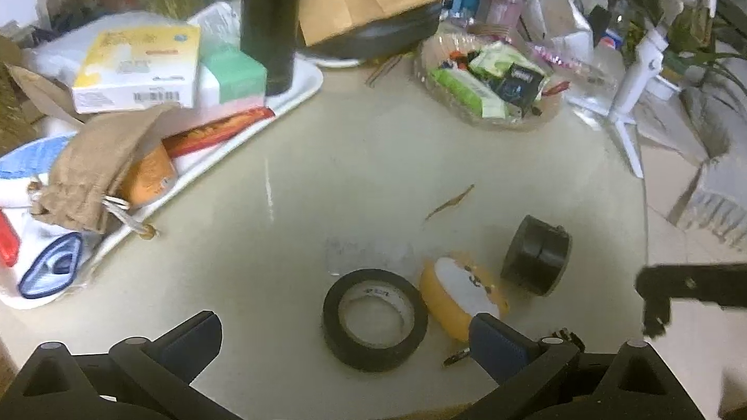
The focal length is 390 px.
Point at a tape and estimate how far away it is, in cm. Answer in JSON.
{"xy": [365, 356], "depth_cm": 23.9}
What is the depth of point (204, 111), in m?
0.347
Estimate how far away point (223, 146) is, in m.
0.339
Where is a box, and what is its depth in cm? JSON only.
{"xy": [141, 67], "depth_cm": 28.0}
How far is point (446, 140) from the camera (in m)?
0.425
